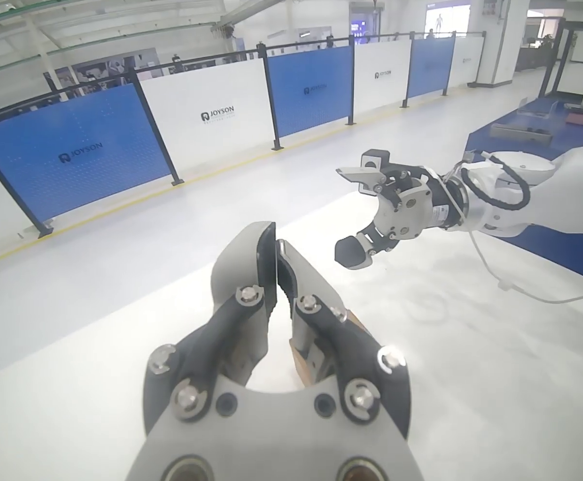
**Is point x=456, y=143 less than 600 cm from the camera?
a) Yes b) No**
a

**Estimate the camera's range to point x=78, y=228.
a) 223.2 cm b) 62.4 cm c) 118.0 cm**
a

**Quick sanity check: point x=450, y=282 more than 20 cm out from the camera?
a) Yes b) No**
a

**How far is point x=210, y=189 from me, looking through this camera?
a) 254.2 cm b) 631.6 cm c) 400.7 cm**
a

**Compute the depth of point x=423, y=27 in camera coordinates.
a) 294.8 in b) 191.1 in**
b

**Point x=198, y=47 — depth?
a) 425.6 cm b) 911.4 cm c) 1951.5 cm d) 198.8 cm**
a

